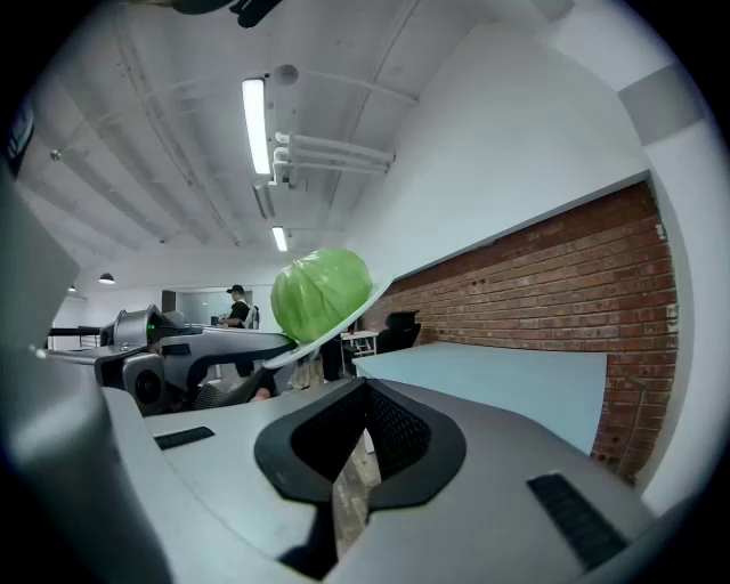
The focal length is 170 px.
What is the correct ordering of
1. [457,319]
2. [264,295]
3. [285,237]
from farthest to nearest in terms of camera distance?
[264,295]
[285,237]
[457,319]

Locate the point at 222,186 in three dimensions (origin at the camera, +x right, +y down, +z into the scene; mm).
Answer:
(-2446, -1826, 2125)

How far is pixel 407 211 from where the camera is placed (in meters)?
1.535

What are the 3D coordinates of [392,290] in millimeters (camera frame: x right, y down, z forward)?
(327, -46, 2163)

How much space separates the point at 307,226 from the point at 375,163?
2285 millimetres

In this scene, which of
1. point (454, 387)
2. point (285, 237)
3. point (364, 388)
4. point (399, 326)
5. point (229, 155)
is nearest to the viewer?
point (364, 388)

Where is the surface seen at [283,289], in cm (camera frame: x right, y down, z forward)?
(-6.4, -0.4, 12.4)

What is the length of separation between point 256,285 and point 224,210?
2.225m

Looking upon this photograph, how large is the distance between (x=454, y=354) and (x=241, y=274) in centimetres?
532.3

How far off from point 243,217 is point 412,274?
144.75 inches

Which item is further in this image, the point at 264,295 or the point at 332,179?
the point at 264,295

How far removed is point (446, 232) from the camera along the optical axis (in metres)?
1.116

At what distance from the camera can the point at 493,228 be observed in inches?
30.97

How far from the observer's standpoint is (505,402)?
0.379 metres

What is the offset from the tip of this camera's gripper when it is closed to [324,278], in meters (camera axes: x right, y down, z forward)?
(-0.023, -0.064, 0.014)

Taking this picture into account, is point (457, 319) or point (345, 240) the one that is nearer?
point (457, 319)

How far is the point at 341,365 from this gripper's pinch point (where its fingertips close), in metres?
2.630

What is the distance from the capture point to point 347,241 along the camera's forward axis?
3620 millimetres

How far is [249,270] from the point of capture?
14.129ft

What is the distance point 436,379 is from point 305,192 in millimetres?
2694

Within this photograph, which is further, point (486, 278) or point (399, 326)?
point (399, 326)

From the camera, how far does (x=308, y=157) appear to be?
1621 mm

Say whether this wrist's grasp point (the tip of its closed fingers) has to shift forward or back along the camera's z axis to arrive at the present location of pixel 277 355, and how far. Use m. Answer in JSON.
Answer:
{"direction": "forward", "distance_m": 0.023}

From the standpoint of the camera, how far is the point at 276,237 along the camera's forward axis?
3.380m

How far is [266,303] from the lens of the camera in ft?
14.431

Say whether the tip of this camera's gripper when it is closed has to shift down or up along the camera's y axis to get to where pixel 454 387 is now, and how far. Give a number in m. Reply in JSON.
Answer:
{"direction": "down", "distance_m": 0.297}

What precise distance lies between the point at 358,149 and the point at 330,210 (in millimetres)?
1670
